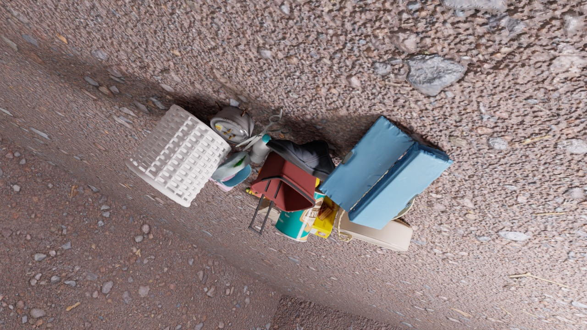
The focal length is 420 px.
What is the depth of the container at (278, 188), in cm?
104.4
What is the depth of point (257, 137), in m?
0.948
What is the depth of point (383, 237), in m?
1.130
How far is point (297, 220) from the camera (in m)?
1.125
